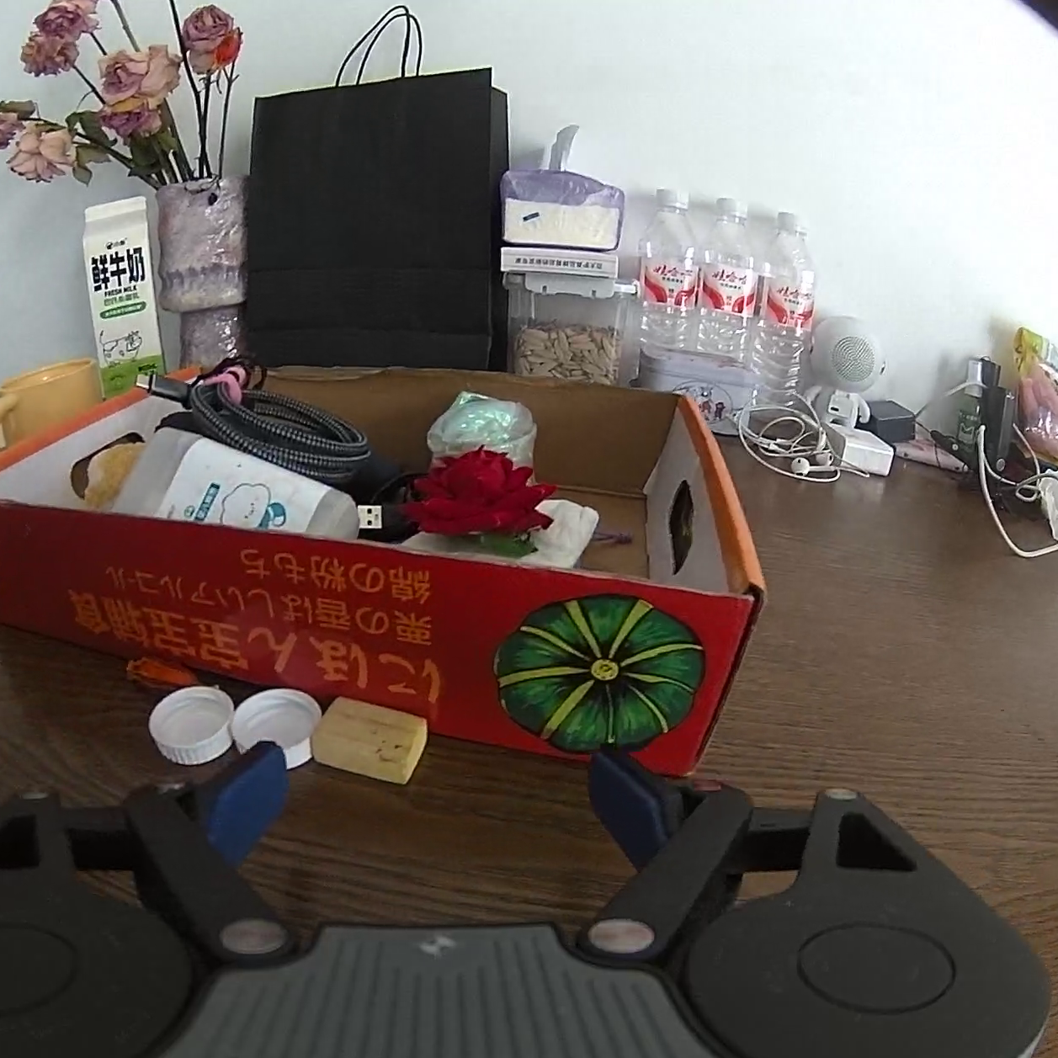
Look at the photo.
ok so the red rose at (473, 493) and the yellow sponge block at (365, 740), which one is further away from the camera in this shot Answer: The red rose
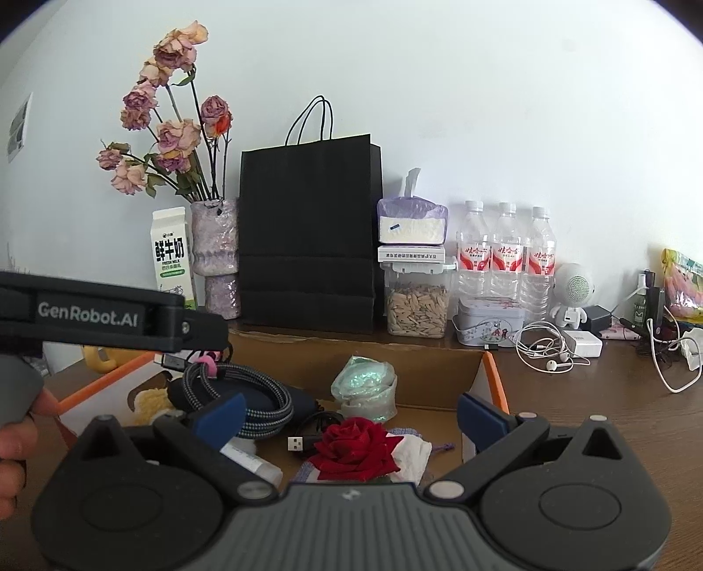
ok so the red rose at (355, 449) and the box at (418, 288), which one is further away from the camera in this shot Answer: The box
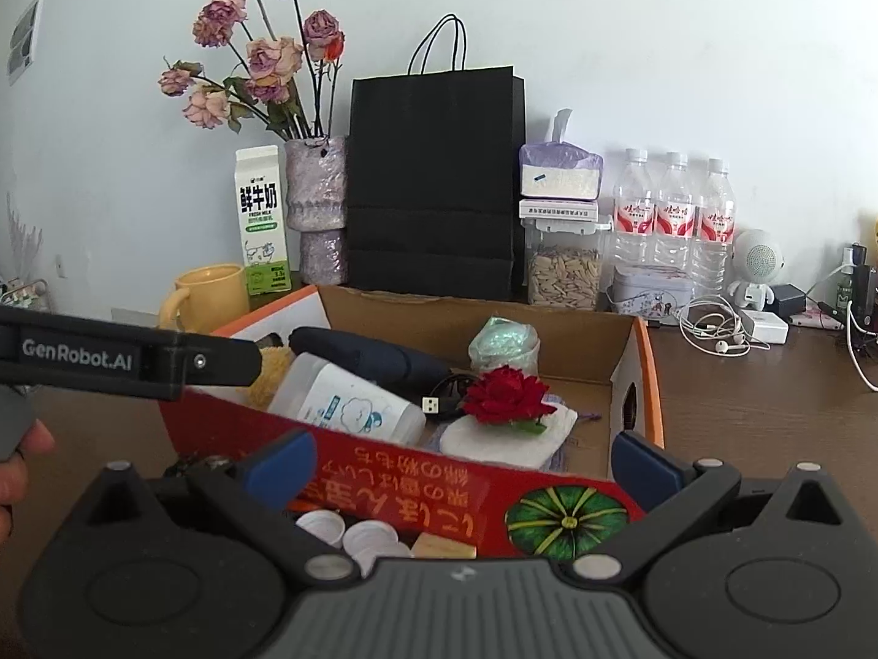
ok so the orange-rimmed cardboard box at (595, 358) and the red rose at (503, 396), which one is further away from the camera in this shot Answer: The orange-rimmed cardboard box
